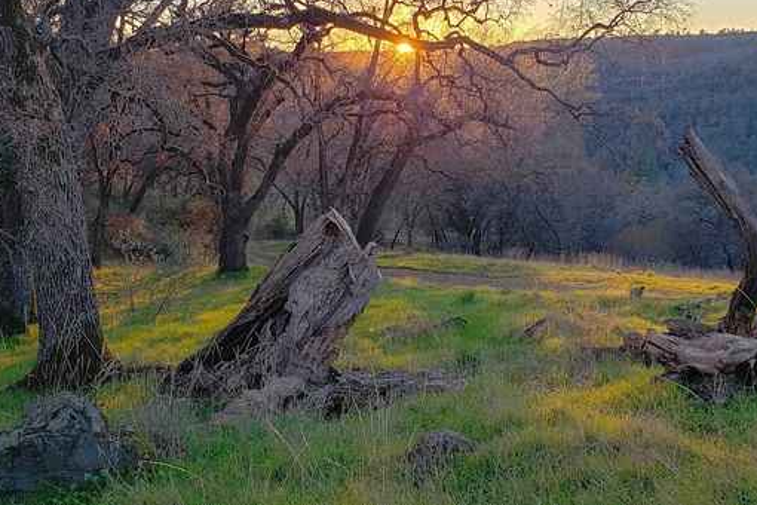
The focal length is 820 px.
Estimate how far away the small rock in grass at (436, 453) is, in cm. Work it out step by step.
Opposite edges: (410, 475), (470, 439)
Physical size ~ 37.7 cm
Size in the image = sqrt((470 - 410)**2 + (475 - 439)**2) = 70 px
Distance = focal length * physical size / size in the image = 820 * 37.7 / 70 = 441.6 cm
